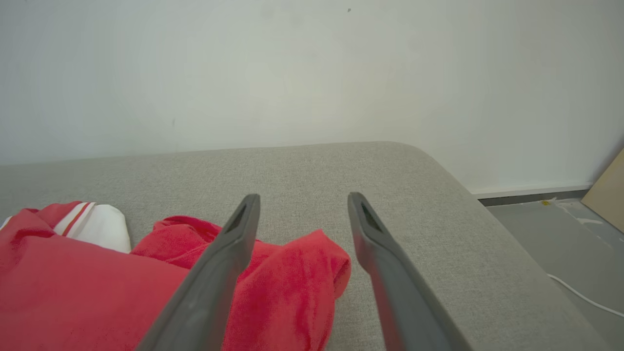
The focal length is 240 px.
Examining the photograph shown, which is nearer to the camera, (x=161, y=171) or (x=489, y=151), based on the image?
(x=161, y=171)

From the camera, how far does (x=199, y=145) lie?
1.775 feet

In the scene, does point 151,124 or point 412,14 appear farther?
point 151,124

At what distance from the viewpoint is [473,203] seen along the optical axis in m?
0.303

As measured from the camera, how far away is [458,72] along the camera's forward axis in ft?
1.650

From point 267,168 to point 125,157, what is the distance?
260 millimetres

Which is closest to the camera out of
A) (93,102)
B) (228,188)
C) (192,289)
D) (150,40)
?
(192,289)

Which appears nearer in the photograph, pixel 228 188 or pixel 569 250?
pixel 228 188

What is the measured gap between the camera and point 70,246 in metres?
0.189

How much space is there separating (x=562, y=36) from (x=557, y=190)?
1.600ft

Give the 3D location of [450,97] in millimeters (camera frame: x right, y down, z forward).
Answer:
(310, -221, 533)

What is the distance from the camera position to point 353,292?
19.9 cm

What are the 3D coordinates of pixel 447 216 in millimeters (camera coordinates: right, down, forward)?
(157, 26, 278)

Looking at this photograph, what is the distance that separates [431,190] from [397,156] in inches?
3.91

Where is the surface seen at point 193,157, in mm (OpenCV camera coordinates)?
(-199, -62, 388)

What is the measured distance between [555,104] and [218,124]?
2.675ft

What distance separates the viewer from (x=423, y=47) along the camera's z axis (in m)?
0.471

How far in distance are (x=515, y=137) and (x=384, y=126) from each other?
1.189 feet

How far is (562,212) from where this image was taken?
0.721 metres

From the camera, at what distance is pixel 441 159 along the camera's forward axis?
622 millimetres

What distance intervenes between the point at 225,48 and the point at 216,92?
8.6 centimetres

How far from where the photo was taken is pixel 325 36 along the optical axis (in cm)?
44.6

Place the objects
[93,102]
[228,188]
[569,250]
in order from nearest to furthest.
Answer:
1. [228,188]
2. [93,102]
3. [569,250]
